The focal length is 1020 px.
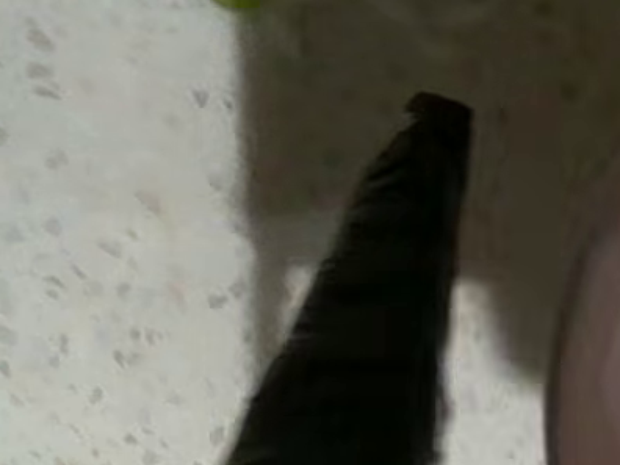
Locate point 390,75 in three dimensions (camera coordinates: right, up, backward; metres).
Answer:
(0.013, 0.024, -0.155)

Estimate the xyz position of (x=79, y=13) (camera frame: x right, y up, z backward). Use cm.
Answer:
(-3.4, 3.3, -15.9)

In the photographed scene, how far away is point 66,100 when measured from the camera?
0.166m

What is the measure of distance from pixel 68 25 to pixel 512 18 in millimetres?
67

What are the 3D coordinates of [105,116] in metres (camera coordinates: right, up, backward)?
(-0.031, 0.018, -0.166)

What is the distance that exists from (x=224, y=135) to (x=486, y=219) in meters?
0.043

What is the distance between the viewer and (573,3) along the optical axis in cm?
14.6

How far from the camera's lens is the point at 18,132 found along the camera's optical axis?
170mm

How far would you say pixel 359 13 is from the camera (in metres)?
0.152

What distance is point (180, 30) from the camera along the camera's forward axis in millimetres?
157

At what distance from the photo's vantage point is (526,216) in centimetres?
16.1

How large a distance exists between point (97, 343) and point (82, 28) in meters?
0.056

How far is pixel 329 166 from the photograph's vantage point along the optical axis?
0.163 m

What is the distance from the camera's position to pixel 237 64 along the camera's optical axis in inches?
6.22

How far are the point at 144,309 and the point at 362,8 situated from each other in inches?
2.54

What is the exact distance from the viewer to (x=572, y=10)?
146mm
